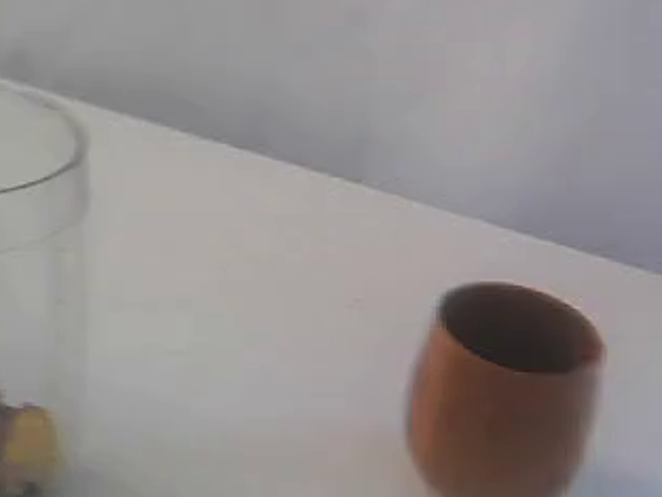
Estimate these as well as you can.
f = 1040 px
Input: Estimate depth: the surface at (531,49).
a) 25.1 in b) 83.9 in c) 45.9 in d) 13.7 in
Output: a
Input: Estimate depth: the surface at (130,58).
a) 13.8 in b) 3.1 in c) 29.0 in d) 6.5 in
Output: c
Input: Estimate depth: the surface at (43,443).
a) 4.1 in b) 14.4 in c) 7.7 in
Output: b
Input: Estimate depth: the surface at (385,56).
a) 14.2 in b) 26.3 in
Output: b
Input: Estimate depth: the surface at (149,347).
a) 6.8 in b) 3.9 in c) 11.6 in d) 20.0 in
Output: d
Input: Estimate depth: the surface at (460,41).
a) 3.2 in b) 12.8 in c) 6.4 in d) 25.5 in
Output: d
